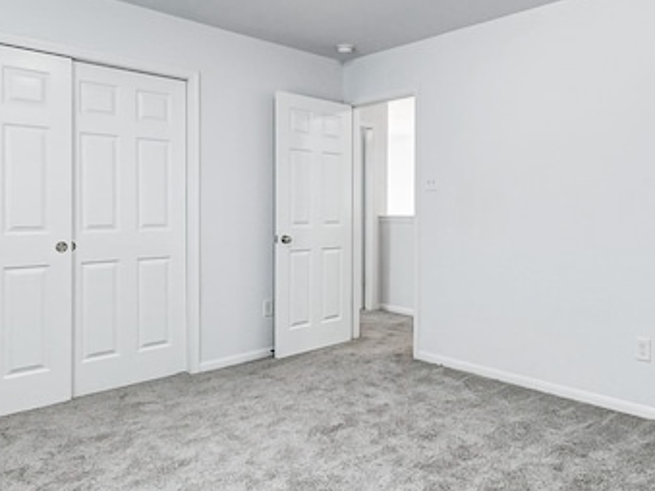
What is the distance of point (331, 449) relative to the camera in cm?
268

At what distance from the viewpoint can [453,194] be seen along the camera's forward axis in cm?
384

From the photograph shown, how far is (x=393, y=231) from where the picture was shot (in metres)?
6.23

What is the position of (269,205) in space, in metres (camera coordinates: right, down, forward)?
(-0.41, -0.31, 4.35)

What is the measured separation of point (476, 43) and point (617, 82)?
3.49ft

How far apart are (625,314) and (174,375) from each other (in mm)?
2901

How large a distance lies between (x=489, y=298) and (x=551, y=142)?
111 centimetres

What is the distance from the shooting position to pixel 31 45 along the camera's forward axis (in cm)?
330

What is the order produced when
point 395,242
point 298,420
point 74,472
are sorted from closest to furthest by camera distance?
point 74,472
point 298,420
point 395,242

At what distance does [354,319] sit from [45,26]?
3.01 metres

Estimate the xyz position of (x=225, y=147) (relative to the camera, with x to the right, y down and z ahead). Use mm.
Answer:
(-703, -706, 4098)

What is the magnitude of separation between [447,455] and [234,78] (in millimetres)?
2939

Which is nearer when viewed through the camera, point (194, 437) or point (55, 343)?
point (194, 437)

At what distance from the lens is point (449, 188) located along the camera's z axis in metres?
3.87

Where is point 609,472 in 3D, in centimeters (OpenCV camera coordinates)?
(121, 97, 227)

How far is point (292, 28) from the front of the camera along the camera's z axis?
12.7 feet

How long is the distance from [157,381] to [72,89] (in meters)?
1.89

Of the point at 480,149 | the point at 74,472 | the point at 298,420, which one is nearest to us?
the point at 74,472

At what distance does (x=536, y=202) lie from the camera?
10.9 feet

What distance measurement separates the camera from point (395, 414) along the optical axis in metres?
3.07

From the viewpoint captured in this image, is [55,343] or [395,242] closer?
[55,343]

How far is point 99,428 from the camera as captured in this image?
310 cm

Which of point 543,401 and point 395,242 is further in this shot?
point 395,242
